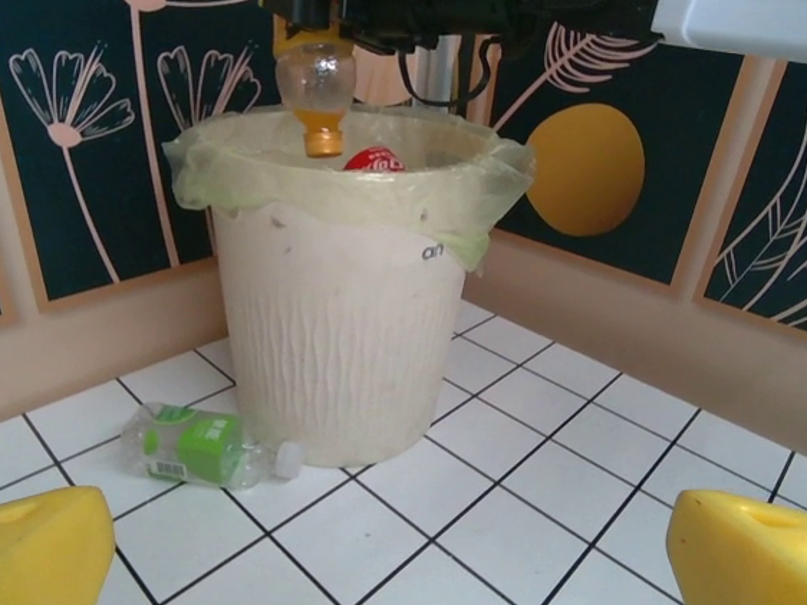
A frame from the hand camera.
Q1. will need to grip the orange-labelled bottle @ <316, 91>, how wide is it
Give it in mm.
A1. 52 millimetres

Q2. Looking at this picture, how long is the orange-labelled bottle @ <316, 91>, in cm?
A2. 8.7 centimetres

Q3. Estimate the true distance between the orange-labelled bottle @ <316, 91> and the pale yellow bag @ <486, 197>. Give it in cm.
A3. 15.6 centimetres

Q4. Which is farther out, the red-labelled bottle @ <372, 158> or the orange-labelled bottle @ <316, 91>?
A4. The red-labelled bottle

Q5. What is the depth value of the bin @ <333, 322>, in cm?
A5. 46.6 centimetres

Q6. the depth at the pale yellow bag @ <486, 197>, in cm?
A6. 45.9 centimetres

